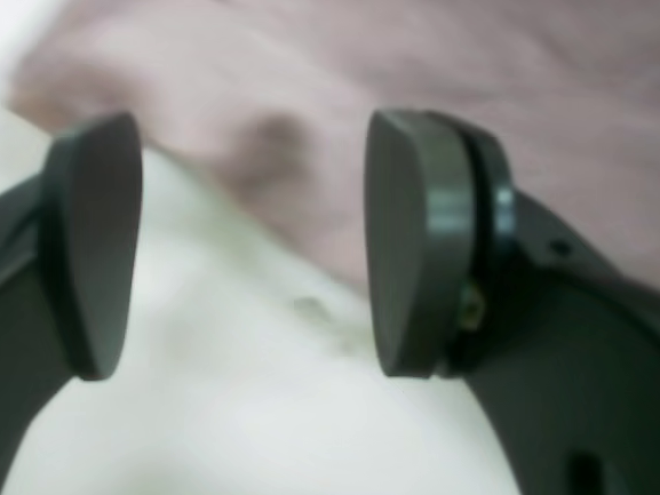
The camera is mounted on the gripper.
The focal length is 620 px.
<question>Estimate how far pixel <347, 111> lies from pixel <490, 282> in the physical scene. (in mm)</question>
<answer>about 120mm</answer>
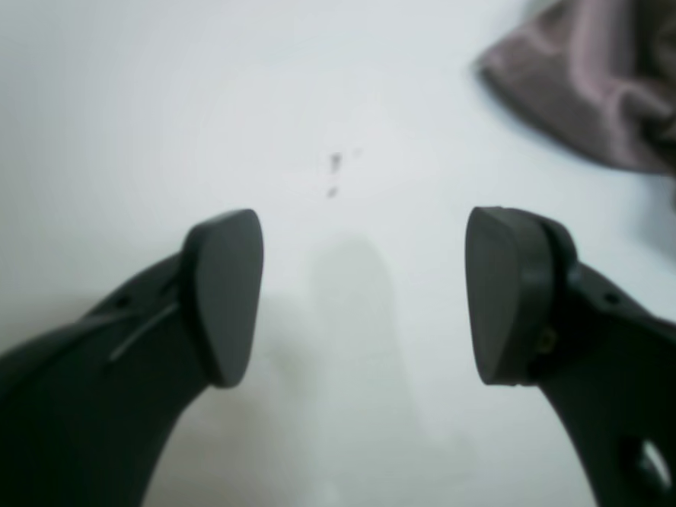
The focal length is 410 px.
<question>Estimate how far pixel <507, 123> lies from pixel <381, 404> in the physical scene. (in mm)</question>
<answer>about 140mm</answer>
